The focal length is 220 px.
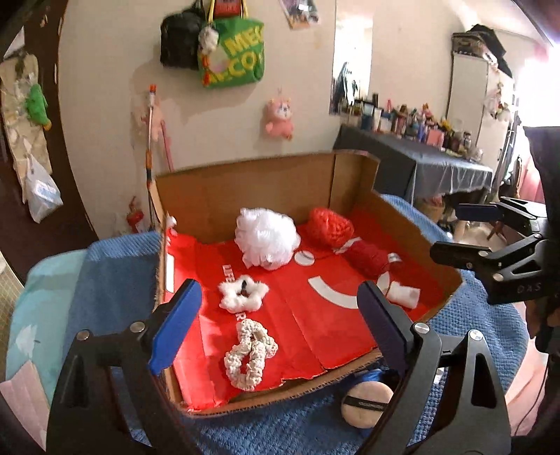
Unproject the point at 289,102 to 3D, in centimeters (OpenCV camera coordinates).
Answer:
(7.1, -70.6, 112.0)

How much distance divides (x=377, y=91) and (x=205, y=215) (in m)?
1.493

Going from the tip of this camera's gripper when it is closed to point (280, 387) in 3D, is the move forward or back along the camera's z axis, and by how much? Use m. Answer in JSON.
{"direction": "forward", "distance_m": 0.035}

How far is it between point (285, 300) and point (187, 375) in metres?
0.154

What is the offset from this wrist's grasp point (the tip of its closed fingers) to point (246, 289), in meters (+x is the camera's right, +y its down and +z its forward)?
(-0.041, 0.050, 0.139)

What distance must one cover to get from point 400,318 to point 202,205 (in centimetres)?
29.1

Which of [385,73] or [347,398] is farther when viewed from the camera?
[385,73]

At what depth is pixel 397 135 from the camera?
118.9cm

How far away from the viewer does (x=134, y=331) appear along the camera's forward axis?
2.52 inches

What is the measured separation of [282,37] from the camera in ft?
2.843

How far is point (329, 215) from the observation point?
1.118ft

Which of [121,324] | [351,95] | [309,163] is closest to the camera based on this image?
[121,324]

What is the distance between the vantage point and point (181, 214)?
29.9 cm

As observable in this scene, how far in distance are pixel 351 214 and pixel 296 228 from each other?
0.122 meters

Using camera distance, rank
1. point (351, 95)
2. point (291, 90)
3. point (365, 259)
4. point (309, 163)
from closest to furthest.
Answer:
1. point (365, 259)
2. point (309, 163)
3. point (291, 90)
4. point (351, 95)

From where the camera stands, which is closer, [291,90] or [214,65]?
[214,65]

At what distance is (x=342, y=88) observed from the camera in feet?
3.726

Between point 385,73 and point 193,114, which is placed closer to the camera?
point 193,114

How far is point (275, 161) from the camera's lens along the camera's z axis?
12.04 inches

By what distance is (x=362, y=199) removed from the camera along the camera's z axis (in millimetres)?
395

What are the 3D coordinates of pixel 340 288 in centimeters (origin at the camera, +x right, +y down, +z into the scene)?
(8.8, 9.1, 28.3)

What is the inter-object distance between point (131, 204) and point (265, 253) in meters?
1.293

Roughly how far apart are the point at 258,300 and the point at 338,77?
53.72 inches

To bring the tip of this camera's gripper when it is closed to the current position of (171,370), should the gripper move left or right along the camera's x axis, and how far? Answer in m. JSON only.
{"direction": "left", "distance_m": 0.091}

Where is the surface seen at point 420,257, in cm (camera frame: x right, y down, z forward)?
(22.0, 5.2, 27.8)

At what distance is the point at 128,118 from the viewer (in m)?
0.892

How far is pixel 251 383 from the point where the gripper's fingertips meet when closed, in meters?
0.121
